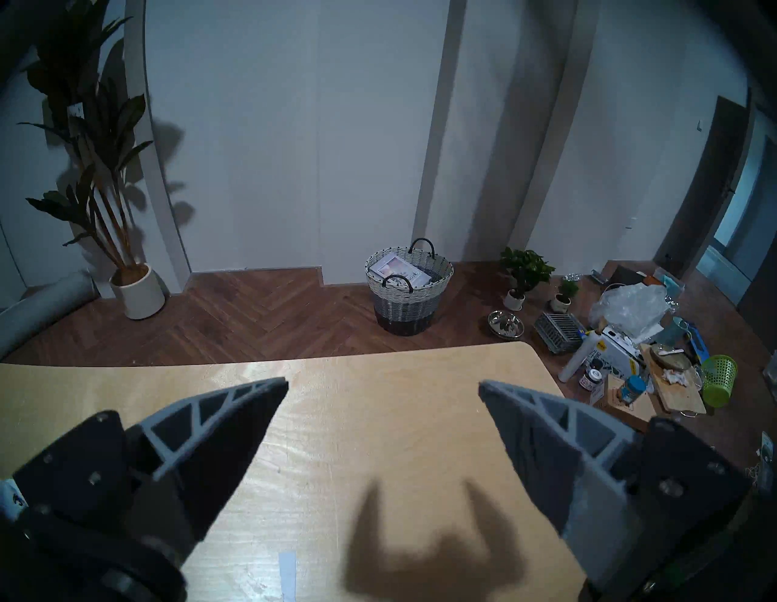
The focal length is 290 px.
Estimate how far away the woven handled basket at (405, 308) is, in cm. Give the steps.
Real size ≈ 42.1 cm
Edge pixels: (399, 247), (426, 328)
Size in pixels = √((426 - 399)² + (328 - 247)²) = 85 px
Distance from the camera = focal length · real size / size in pixels = 290 · 42.1 / 85 = 143.6 cm
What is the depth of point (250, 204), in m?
1.516
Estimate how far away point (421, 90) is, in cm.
117.5
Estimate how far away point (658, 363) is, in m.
1.108
